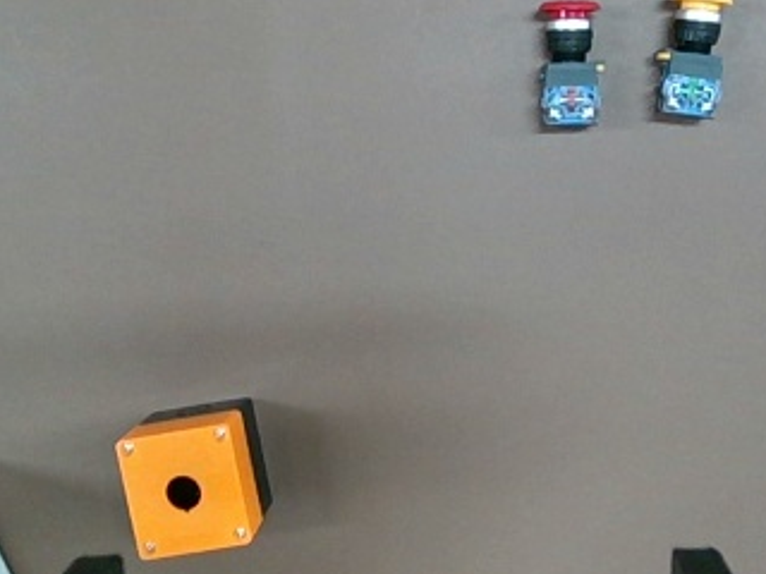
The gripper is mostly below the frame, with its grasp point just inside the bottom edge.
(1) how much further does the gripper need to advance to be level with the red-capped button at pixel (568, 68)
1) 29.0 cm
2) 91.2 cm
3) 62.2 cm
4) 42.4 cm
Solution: 4
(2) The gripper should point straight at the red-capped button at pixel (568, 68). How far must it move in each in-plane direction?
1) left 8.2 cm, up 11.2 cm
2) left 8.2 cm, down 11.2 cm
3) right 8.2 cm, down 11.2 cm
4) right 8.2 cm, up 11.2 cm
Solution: 4
